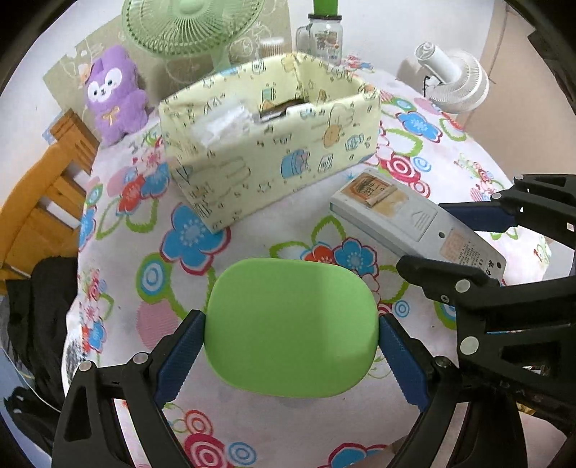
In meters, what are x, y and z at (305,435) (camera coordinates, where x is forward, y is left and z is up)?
(0.142, -0.013, -0.159)

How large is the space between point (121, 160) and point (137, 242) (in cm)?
21.5

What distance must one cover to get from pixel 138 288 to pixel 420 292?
0.295 meters

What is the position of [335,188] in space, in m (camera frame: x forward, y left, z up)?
(0.230, -0.049, 0.068)

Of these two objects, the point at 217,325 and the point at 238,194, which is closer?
the point at 217,325

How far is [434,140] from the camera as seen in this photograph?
0.260m

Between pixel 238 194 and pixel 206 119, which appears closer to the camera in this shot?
pixel 238 194

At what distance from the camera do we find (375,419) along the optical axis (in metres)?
0.142

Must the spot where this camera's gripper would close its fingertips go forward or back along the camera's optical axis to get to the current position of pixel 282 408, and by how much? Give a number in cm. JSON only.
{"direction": "forward", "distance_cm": 2.3}

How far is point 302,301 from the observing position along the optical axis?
108 millimetres

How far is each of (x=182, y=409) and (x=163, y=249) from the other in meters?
0.172

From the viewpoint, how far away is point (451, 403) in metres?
0.043

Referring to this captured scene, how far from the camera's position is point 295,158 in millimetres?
180

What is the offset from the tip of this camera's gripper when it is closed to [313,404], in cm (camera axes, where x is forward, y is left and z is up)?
(2.3, -2.0, -9.5)

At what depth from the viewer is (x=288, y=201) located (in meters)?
0.227

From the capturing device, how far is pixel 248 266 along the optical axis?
0.116 metres

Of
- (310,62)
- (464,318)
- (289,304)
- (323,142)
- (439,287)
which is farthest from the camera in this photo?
(310,62)

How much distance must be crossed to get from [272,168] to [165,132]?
0.106 metres

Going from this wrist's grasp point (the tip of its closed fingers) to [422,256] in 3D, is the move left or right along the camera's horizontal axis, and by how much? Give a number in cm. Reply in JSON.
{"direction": "right", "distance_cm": 7.1}

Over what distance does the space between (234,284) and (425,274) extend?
9.8cm

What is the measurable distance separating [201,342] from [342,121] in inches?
7.60

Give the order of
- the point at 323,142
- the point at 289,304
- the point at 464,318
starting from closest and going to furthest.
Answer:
the point at 464,318, the point at 289,304, the point at 323,142

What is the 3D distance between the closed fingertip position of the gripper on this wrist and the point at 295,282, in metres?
0.027

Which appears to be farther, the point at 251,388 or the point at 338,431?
the point at 338,431

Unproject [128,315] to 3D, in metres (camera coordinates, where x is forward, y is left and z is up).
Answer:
(0.191, 0.181, -0.072)

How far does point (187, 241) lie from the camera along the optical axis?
0.218 metres

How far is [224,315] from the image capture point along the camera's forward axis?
0.349 ft
